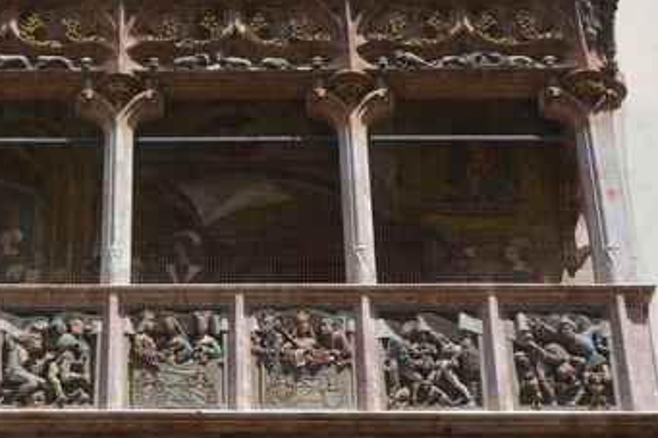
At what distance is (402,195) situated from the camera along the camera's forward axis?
51.0 ft

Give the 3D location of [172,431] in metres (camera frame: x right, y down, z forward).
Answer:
(-1.11, 1.51, 12.49)

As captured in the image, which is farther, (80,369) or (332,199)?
(332,199)

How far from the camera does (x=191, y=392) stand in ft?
41.7

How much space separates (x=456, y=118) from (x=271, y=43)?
2.04m

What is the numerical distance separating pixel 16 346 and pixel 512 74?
185 inches

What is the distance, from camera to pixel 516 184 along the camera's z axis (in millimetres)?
15582

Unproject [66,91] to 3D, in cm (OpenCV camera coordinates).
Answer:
(-216, -105, 1432)

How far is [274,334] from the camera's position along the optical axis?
12975mm

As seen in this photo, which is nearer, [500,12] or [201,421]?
[201,421]

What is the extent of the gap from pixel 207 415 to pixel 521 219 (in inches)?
164

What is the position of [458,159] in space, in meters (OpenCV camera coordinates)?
(1.14, -0.53, 15.65)

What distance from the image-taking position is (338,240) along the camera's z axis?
15.4m

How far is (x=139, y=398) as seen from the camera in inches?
497

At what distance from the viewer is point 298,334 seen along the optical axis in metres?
13.0

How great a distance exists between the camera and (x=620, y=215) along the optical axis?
45.8 ft

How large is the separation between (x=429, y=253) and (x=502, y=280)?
67cm

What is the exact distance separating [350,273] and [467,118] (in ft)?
9.20

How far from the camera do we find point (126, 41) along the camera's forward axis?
14442 mm

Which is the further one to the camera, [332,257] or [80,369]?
[332,257]

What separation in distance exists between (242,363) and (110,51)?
3151 millimetres
